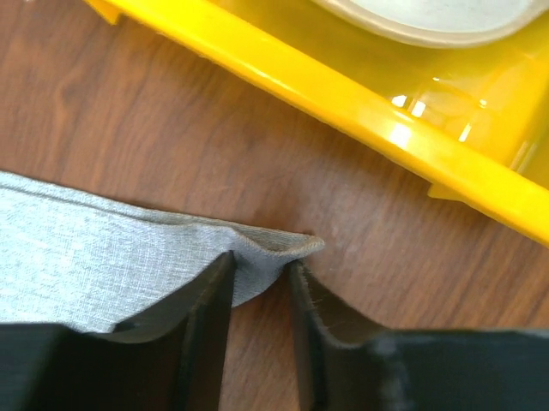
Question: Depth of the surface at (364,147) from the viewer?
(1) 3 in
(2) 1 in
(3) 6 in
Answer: 3

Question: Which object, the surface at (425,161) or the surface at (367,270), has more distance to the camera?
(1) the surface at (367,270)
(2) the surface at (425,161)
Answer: 1

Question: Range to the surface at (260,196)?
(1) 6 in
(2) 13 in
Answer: 1

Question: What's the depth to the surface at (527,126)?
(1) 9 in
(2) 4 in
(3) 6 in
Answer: 3

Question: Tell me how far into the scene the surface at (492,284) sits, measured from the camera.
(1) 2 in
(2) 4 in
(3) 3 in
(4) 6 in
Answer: 4

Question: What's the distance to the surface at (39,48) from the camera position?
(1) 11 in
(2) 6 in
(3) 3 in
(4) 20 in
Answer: 2

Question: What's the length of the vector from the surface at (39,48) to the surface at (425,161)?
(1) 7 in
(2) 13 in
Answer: 1

